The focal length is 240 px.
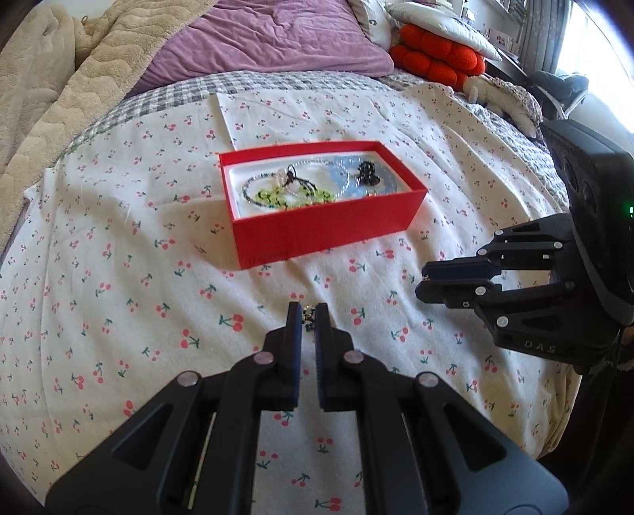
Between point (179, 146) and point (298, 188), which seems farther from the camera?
point (179, 146)

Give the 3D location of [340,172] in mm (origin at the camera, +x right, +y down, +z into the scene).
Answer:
(33, -74, 225)

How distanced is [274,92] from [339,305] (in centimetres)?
35.3

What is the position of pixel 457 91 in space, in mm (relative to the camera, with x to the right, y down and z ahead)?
(592, -621, 667)

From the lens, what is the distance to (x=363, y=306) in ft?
0.60

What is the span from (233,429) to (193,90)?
1.545 ft

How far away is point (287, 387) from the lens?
2.75 inches

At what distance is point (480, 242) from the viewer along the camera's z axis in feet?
0.80

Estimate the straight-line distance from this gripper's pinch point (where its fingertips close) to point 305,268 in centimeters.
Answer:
7.0

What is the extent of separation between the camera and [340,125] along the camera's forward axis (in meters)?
0.34

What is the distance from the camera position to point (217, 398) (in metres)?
0.06

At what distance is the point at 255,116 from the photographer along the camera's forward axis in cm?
31.8

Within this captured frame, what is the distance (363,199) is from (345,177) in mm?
51

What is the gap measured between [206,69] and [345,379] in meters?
0.62

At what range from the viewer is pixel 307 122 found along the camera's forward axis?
1.124ft

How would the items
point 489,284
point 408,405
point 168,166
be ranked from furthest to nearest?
point 168,166 → point 489,284 → point 408,405

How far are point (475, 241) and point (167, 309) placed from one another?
32.4cm

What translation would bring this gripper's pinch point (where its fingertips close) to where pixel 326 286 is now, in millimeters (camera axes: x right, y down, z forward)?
(16, -6, 59)

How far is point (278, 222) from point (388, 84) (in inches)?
27.43

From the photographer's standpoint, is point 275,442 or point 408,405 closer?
point 408,405

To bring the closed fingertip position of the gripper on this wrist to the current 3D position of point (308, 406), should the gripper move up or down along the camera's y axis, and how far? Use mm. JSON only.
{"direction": "down", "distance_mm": 68}

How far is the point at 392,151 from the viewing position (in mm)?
322

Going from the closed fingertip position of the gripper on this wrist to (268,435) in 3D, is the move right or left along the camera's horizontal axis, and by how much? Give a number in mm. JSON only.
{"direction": "left", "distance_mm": 24}

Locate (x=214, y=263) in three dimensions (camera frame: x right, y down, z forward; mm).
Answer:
(-77, 11, 193)

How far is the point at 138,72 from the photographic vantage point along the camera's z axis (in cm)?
31.8

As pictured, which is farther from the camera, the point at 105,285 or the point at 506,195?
the point at 506,195

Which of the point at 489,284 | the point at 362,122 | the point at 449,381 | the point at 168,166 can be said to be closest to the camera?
the point at 489,284
